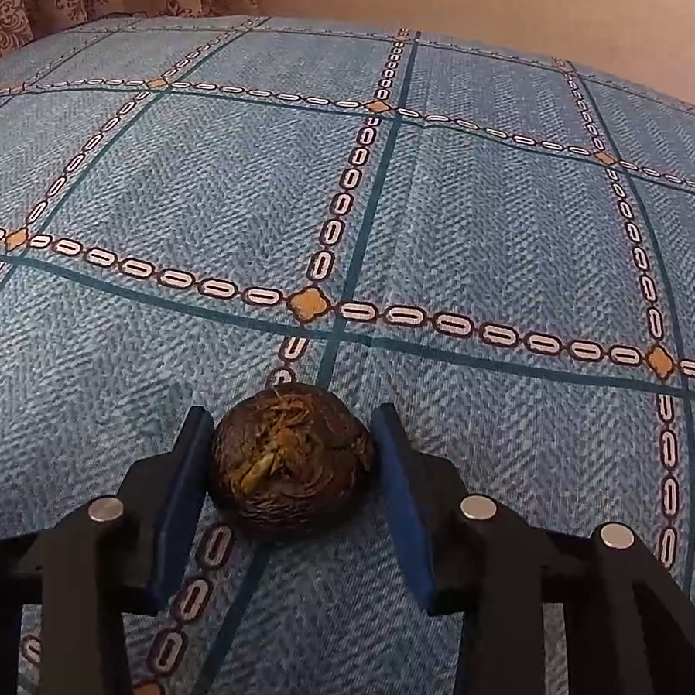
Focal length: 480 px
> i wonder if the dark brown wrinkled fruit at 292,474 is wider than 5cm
No.
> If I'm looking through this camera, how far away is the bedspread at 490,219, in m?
Maybe 0.172m.
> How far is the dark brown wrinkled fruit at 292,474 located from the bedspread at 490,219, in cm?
Approximately 12.6cm.
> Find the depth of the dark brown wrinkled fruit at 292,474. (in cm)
9.9cm or so.
